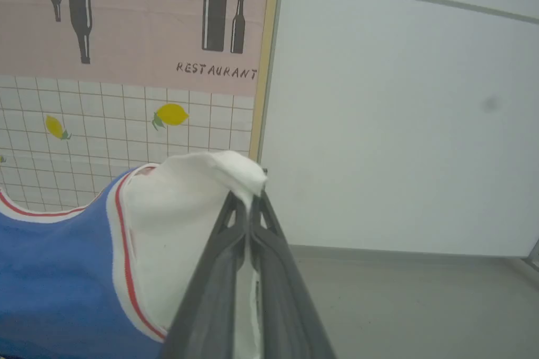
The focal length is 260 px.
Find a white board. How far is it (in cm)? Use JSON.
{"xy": [419, 149], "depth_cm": 71.6}
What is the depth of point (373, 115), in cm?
68.0
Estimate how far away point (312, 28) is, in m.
0.60
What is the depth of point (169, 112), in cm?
53.4
